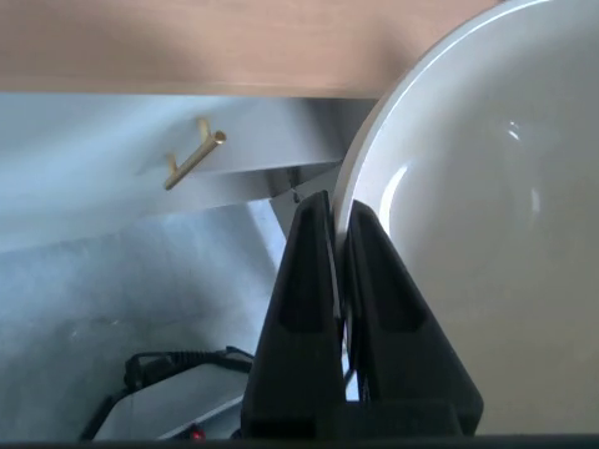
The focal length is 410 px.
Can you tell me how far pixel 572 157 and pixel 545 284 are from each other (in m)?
0.053

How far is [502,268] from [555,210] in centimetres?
3.2

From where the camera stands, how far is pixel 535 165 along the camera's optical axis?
0.534 feet

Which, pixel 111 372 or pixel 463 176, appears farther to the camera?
pixel 111 372

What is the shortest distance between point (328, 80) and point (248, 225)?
0.795m

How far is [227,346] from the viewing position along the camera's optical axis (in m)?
1.001

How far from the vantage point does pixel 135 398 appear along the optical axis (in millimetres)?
642

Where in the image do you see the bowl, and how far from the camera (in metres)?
[530,213], 0.169 metres

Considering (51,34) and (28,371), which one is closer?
(51,34)

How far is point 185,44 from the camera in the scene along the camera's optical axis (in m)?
0.230

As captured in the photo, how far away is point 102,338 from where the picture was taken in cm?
83.4

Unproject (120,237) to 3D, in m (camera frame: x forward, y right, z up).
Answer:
(0.876, -0.384, -0.028)

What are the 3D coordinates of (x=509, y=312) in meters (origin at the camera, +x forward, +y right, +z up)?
(0.168, 0.088, -0.037)

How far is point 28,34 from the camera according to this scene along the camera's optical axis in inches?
7.20

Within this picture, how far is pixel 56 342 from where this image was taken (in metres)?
0.782

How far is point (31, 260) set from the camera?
773 millimetres
